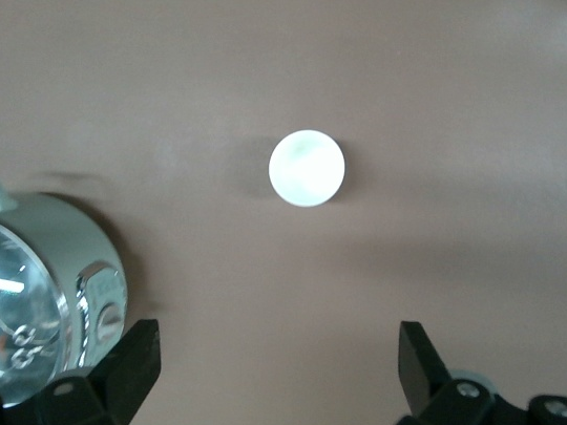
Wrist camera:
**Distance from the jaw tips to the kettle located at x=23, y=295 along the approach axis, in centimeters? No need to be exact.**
28 cm

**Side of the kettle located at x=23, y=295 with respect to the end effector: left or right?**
left

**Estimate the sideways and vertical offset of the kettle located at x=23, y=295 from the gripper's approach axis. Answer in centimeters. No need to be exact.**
30 cm to the left, 8 cm down

